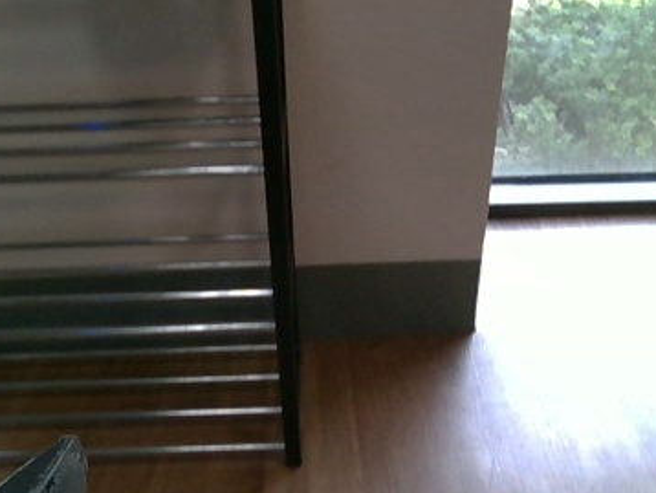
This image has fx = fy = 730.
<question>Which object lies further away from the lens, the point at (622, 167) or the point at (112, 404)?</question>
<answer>That would be the point at (622, 167).</answer>
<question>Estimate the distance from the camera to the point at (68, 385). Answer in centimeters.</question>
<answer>Maybe 86.3 centimetres.</answer>
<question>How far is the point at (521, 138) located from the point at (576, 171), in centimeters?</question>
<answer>Estimated: 12.3 centimetres.</answer>
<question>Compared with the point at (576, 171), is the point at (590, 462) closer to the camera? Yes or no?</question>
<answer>Yes.</answer>
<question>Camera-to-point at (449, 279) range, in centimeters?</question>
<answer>Approximately 94.8 centimetres.</answer>
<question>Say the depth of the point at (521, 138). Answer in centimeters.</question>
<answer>That's 131.5 centimetres.</answer>
